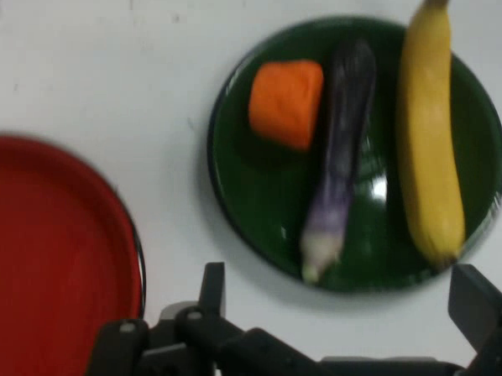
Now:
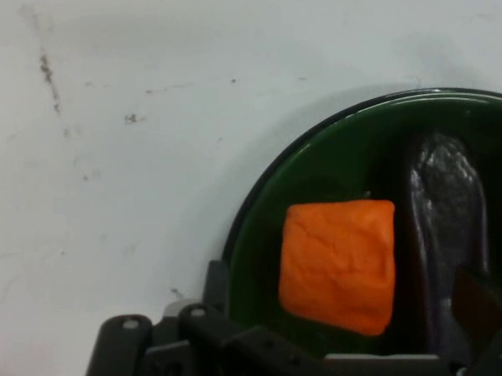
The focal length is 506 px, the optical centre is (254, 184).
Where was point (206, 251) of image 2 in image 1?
[211, 90]
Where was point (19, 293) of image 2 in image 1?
[91, 97]
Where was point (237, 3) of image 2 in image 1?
out of view
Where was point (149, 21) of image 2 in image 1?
out of view
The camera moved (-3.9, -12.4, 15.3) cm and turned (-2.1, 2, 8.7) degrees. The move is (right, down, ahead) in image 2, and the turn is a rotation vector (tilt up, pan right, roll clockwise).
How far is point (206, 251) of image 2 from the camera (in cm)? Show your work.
In image 1: (211, 90)
Lens distortion: small
Without the rotation = (211, 90) rotated by (2.1, -2, -8.7) degrees = (178, 79)
Shift in y = 79 - 251 = -172 px
Pixels from centre = 79 - 184 = -105 px
Depth = (focal length * move down - pixels from centre * move ahead) / shift = (506 * (-12.4) - (-105) * 15.3) / (-172) = (-6274.4 - (-1606.5)) / (-172) = -4667.9 / (-172) = 27.1 cm
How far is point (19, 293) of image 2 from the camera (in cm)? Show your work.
In image 1: (91, 97)
Lens distortion: small
Without the rotation = (91, 97) rotated by (2.1, -2, -8.7) degrees = (57, 104)
Shift in y = 104 - 293 = -189 px
Pixels from centre = 104 - 184 = -80 px
Depth = (focal length * move down - pixels from centre * move ahead) / shift = (506 * (-12.4) - (-80) * 15.3) / (-189) = (-6274.4 - (-1224)) / (-189) = -5050.4 / (-189) = 26.7 cm
